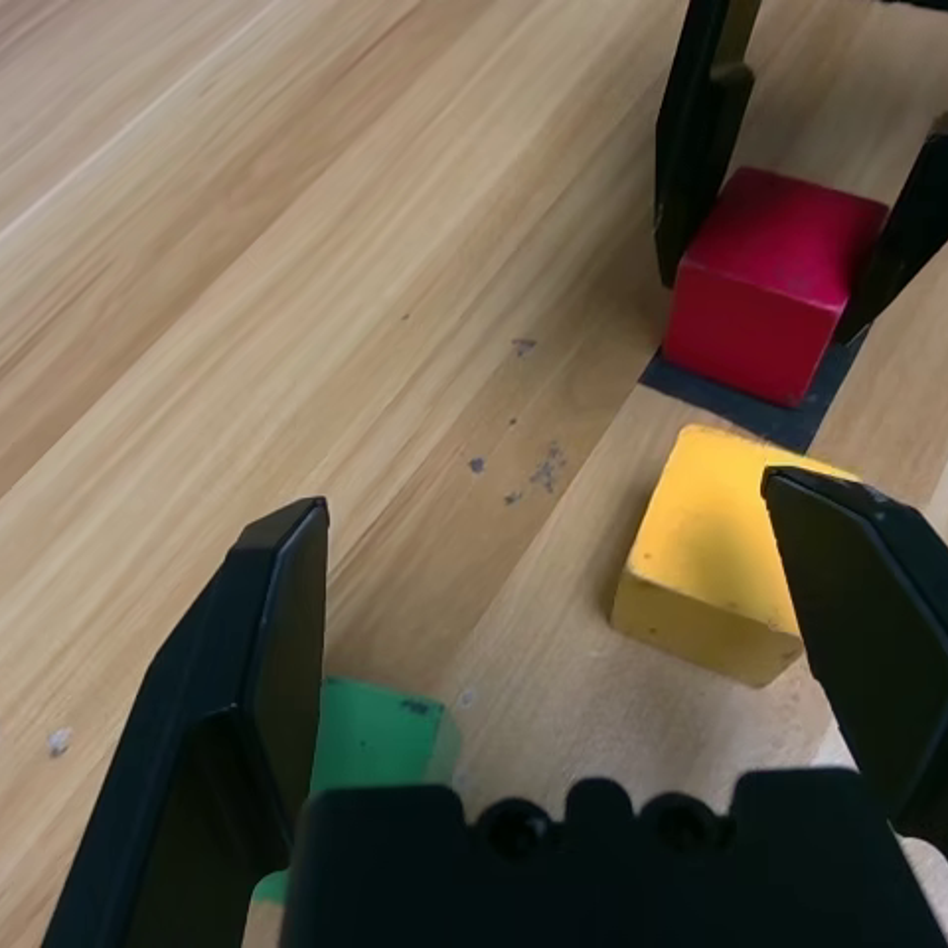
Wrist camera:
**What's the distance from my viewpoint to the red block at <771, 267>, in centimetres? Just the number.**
19

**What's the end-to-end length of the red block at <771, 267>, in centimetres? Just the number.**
5

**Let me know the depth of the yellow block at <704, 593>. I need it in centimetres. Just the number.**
15

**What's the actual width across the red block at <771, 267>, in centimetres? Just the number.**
4

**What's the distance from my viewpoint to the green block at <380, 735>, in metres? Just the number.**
0.15

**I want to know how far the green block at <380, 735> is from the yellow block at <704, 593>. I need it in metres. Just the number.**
0.07

